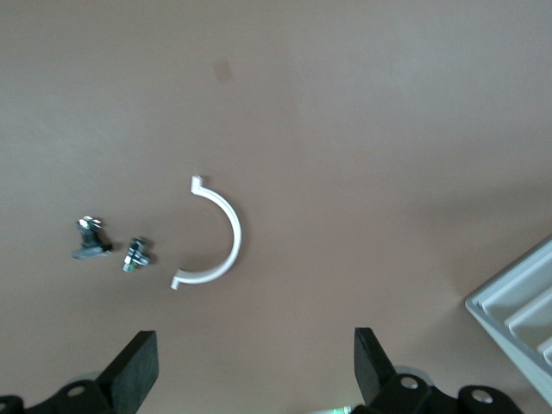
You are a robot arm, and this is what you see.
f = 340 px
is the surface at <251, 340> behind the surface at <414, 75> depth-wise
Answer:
Yes
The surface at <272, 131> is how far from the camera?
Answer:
About 52.6 centimeters
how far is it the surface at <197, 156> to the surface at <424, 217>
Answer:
About 38.8 centimeters
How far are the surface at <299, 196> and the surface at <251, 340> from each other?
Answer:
About 28.0 centimeters
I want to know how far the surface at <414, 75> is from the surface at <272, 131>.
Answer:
About 23.3 centimeters
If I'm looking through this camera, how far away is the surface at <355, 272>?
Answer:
About 57.8 centimeters
